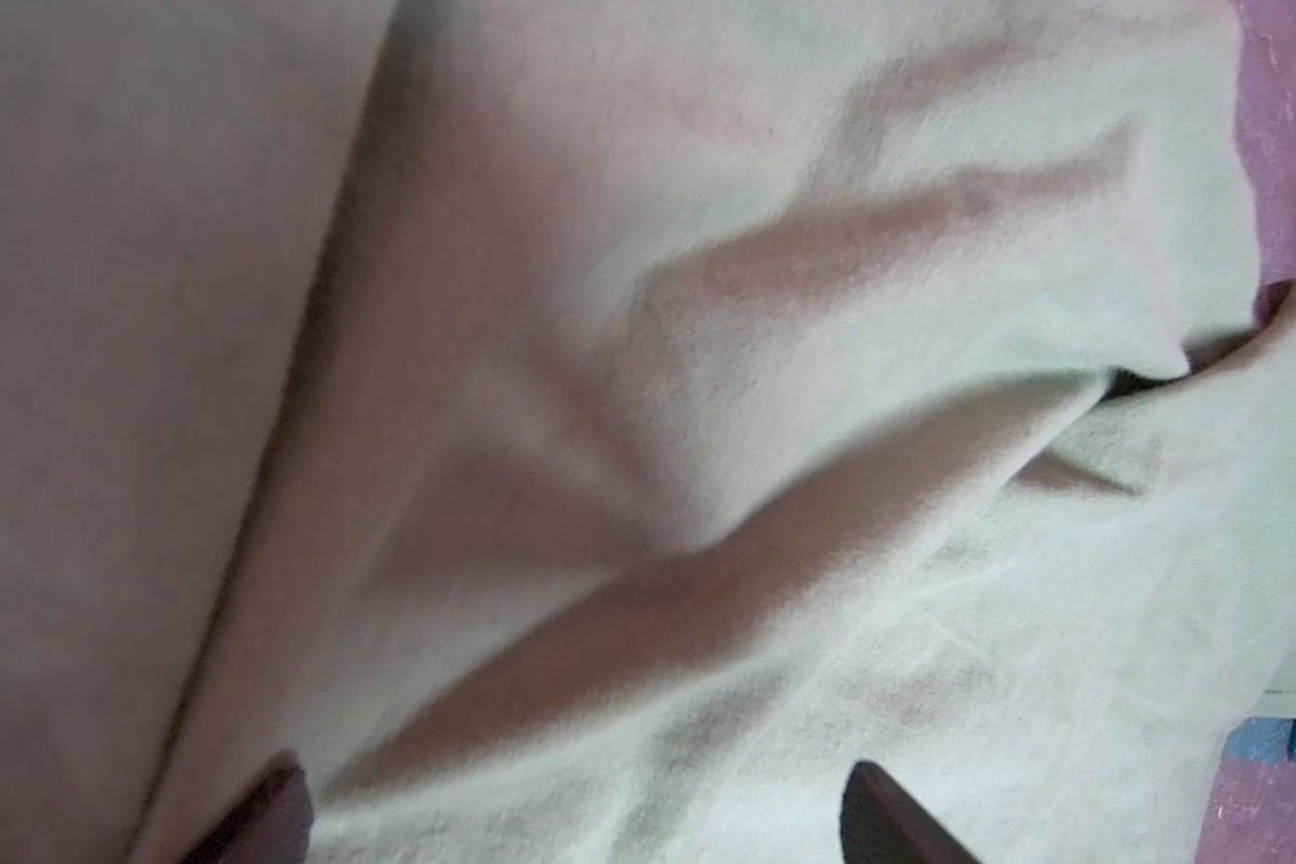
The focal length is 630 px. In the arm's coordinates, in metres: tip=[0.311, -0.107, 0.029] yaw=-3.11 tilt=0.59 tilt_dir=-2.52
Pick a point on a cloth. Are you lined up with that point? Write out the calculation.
Cloth: pixel (655, 372)
Going straight down, the gripper lands at: (507, 725)
Error right in the image: about 0.031 m
Error up in the image: about 0.059 m
Image right, in the arm's axes = (cos(yaw), sin(yaw)) = (cos(-3.11), sin(-3.11)) = (-1.000, -0.032)
Image up, in the arm's axes = (-sin(yaw), cos(yaw)) = (0.032, -1.000)
Move = error right * image right + error up * image up = 0.031 * (-1.000, -0.032) + 0.059 * (0.032, -1.000) = (-0.029, -0.060) m
Target = tip + move = (0.311, -0.107) + (-0.029, -0.060) = (0.282, -0.167) m
Length of the move = sqrt((-0.029)^2 + (-0.060)^2) = 0.067 m
Lined up (within 0.02 m)? 0.067 >= 0.02, so no
